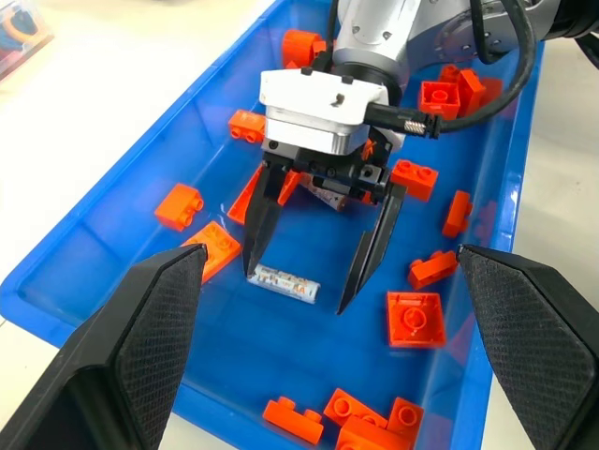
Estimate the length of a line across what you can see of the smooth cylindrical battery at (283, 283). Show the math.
Actual span ≈ 4.4 cm
Opposite edges: (253, 273), (316, 294)
Apparent span = sqrt((316 - 253)^2 + (294 - 273)^2) = 66 px
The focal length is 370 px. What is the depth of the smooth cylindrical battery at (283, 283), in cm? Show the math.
Depth = focal length * actual span / apparent span = 370 * 4.4 / 66 = 24.7 cm
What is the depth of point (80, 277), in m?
0.222
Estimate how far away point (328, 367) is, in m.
0.212
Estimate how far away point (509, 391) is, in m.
0.078
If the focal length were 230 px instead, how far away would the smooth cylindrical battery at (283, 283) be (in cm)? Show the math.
Depth = focal length * actual span / apparent span = 230 * 4.4 / 66 = 15.3 cm
